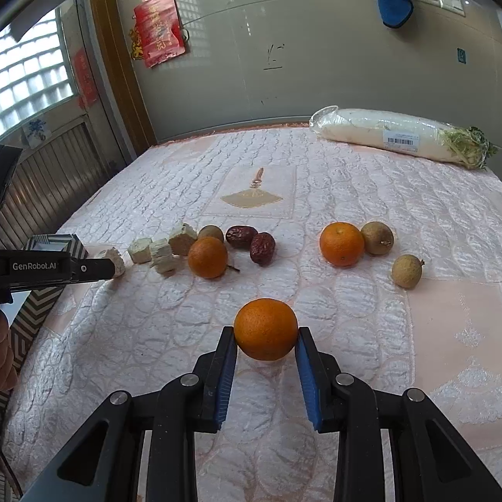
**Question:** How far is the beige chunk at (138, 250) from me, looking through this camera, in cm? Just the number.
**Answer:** 21.4

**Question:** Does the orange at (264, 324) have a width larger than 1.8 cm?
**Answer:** Yes.

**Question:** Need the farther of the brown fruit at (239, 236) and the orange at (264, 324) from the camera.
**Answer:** brown fruit

